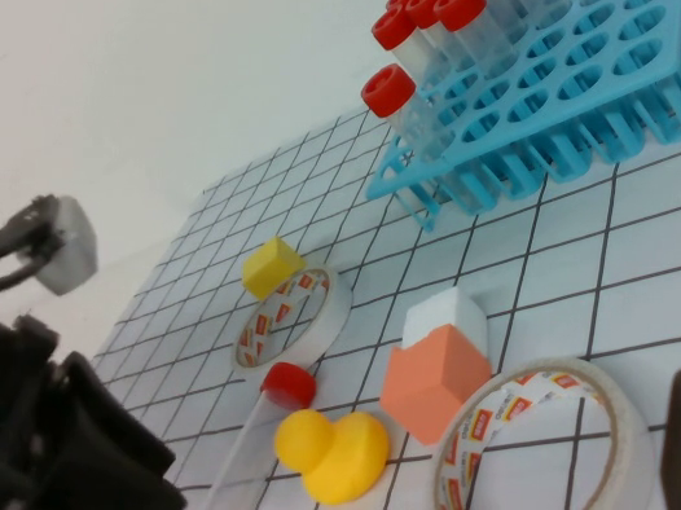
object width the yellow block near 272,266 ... 4.5 cm
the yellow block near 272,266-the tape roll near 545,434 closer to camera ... the tape roll
